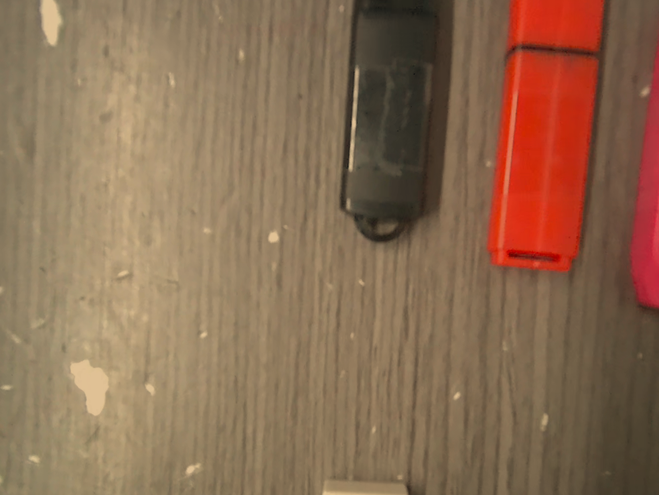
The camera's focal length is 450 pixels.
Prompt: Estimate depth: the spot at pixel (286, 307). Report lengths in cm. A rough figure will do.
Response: 10 cm or so.

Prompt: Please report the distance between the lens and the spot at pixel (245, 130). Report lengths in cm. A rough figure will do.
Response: The spot at pixel (245, 130) sits about 10 cm away.

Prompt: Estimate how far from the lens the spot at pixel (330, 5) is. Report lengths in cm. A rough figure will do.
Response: Depth: 10 cm.

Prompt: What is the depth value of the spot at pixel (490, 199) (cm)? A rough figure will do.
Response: The depth is 9 cm.

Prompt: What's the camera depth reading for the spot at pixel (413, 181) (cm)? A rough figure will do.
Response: Maybe 9 cm.

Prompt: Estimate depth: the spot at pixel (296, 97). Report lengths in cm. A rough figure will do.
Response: Close to 10 cm.

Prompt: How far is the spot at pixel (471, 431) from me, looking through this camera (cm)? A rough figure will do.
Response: About 9 cm.

